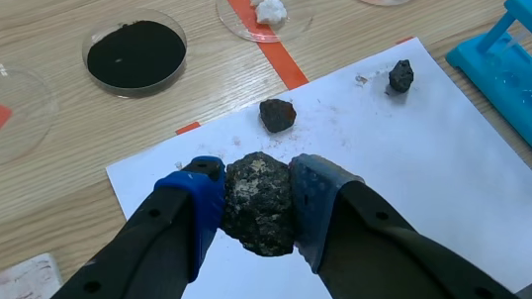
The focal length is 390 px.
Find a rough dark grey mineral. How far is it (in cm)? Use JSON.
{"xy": [258, 219], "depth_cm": 14.0}
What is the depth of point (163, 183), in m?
0.120
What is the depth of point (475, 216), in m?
0.278
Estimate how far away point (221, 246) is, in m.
0.263
